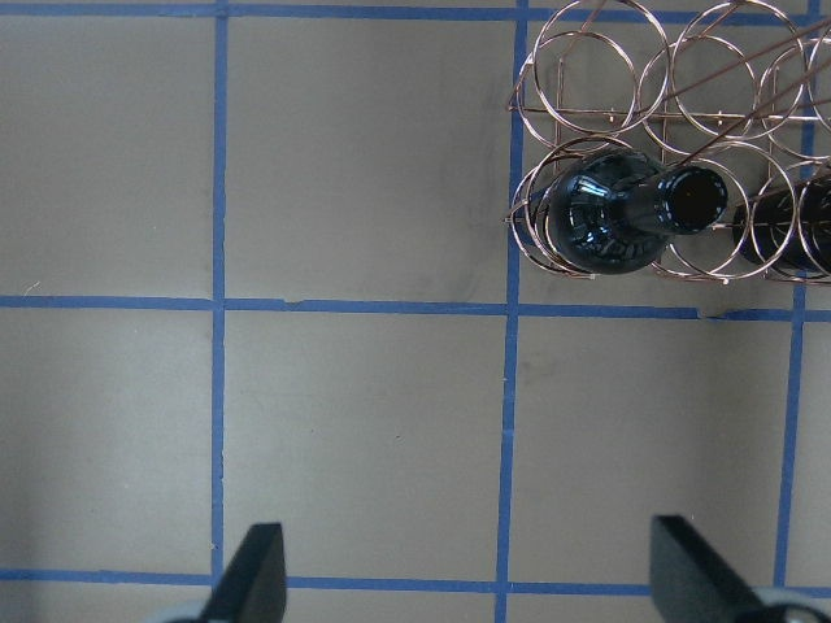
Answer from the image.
gap fingertips the blue tape grid seen at x=783, y=317 - 0.450 m
